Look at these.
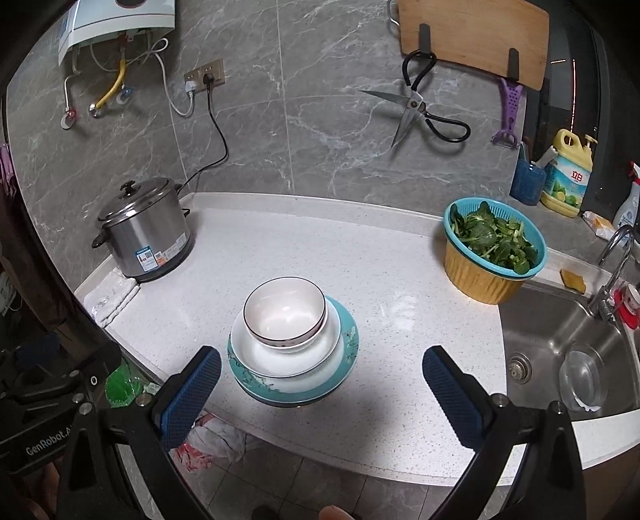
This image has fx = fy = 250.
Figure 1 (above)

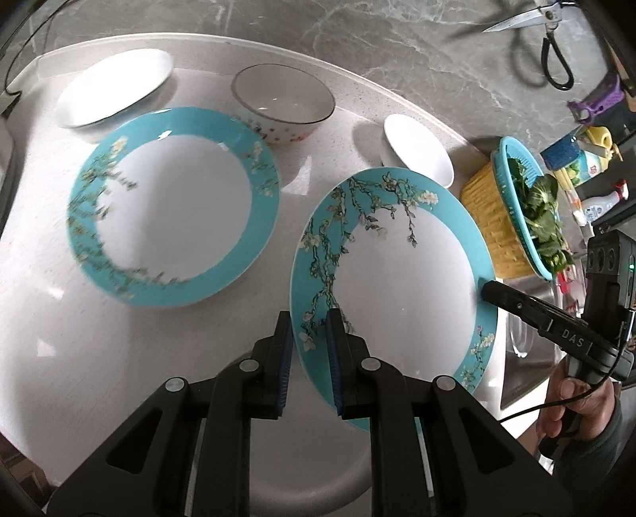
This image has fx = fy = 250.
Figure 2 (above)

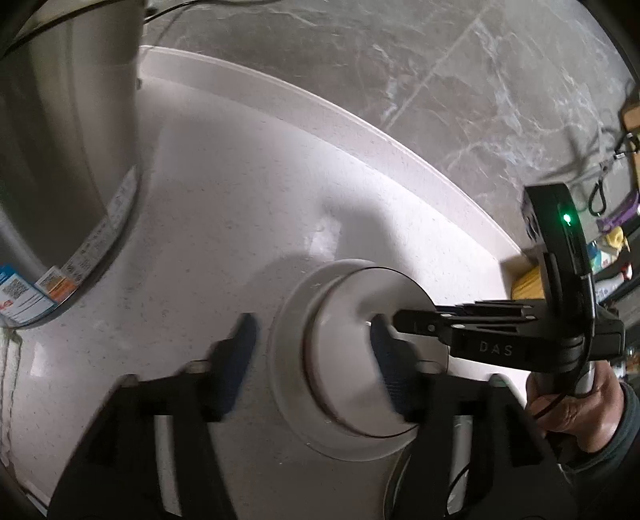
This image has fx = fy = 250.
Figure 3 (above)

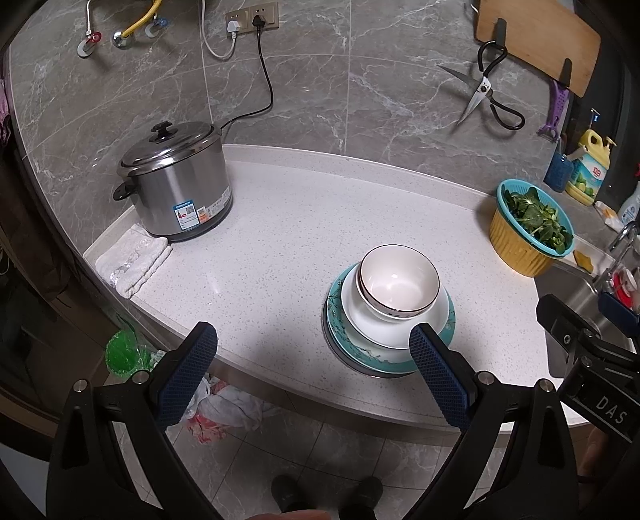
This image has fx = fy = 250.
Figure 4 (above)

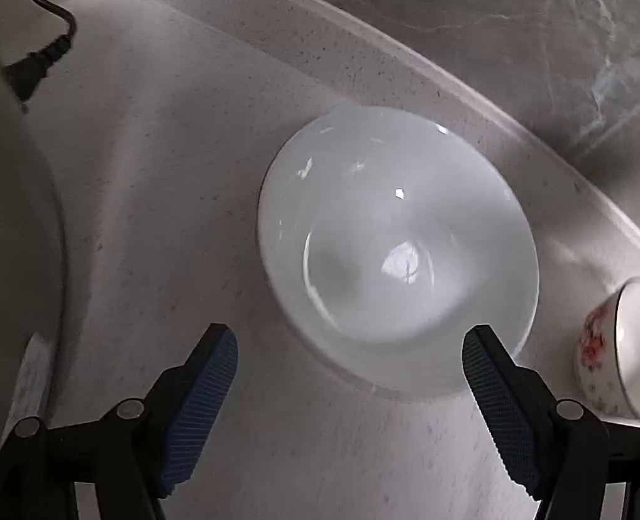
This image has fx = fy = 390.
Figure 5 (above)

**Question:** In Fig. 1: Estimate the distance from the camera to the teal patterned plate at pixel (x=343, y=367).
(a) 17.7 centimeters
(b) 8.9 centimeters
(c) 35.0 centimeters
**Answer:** c

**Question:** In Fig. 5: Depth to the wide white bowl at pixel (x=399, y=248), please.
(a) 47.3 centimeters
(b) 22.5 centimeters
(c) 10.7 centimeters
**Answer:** b

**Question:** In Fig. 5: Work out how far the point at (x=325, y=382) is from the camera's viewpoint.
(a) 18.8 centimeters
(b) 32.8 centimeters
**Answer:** a

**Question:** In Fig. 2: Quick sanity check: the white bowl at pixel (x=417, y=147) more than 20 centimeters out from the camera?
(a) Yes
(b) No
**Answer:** a

